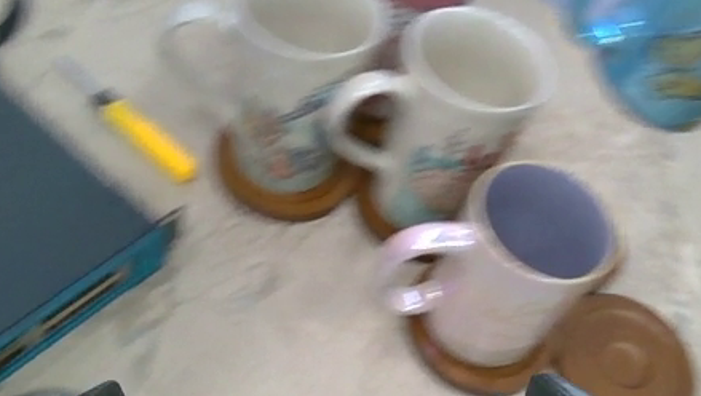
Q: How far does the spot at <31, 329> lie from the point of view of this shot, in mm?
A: 386mm
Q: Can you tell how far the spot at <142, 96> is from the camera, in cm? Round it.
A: 56cm
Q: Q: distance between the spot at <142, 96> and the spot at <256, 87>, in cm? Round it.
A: 16cm
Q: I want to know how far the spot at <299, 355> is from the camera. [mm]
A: 443mm
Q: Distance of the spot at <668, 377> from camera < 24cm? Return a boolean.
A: False
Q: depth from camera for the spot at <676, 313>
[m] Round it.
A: 0.53m
